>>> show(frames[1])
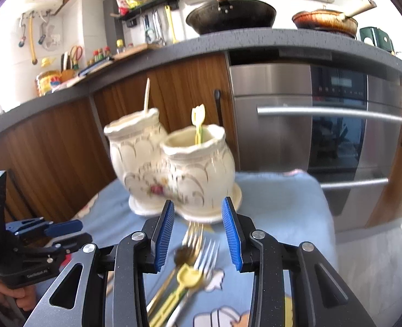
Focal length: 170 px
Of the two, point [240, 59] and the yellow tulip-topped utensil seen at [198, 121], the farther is point [240, 59].
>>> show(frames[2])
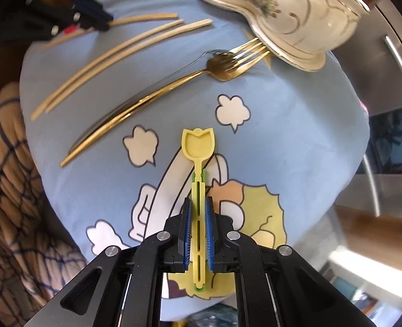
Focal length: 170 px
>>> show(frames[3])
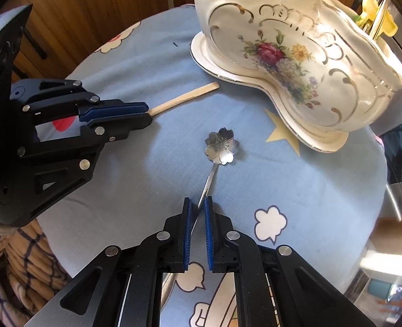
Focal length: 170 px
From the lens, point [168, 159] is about 133mm away.
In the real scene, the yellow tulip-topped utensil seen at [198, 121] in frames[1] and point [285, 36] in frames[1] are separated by 280mm, point to point.
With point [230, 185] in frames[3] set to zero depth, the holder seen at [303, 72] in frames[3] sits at -52mm.
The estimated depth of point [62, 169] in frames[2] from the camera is 114mm.
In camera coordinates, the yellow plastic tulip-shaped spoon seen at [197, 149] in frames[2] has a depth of 125mm.
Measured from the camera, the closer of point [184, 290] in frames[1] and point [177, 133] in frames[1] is point [184, 290] in frames[1].
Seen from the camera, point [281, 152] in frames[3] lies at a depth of 137mm.
